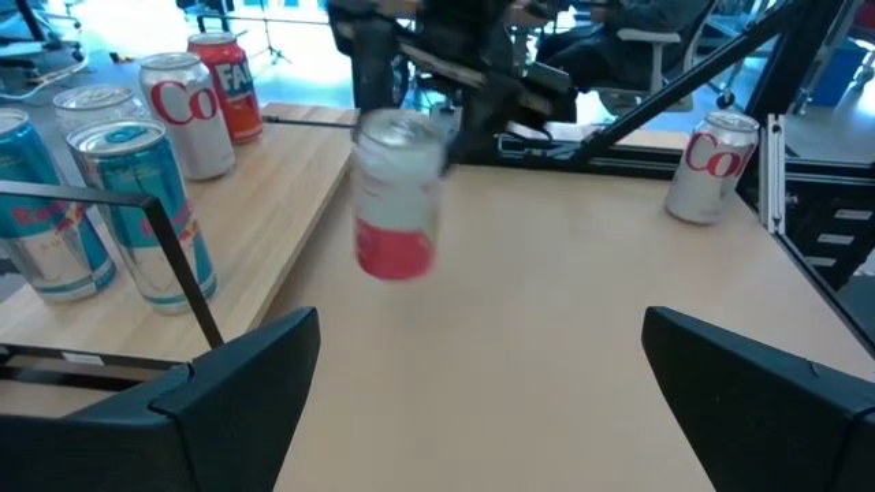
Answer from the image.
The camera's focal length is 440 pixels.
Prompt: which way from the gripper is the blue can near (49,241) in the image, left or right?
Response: left

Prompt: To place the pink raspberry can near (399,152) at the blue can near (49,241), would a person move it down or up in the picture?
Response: down

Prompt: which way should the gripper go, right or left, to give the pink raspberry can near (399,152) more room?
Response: right

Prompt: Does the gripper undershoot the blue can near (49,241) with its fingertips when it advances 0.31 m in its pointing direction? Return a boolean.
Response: false

